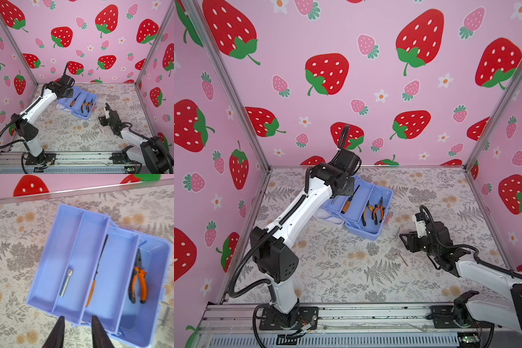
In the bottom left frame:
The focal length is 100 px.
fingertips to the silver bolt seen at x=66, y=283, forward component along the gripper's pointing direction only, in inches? 4.6 inches.
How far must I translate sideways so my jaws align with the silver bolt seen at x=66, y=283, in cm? Left 2.5 centimetres.
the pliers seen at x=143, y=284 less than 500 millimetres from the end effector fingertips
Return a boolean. True
